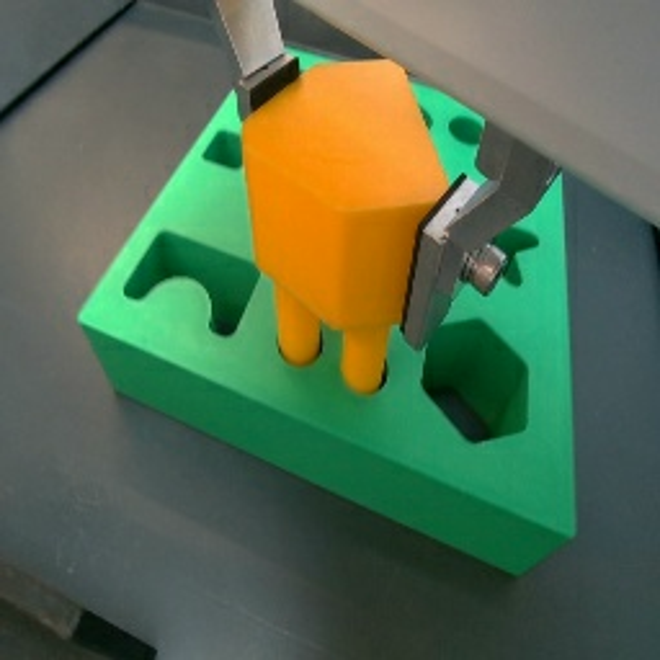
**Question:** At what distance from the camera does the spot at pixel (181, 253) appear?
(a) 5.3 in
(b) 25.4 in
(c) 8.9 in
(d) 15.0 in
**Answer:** (c) 8.9 in

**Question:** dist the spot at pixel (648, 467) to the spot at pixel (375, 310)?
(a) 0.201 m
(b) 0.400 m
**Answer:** (a) 0.201 m

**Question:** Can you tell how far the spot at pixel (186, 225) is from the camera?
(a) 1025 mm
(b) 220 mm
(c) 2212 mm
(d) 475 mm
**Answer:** (b) 220 mm

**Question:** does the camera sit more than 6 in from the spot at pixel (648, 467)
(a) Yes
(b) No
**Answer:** (a) Yes

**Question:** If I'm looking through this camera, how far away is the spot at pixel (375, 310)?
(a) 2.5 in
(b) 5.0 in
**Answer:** (b) 5.0 in

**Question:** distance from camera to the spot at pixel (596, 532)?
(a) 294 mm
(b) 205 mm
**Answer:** (b) 205 mm

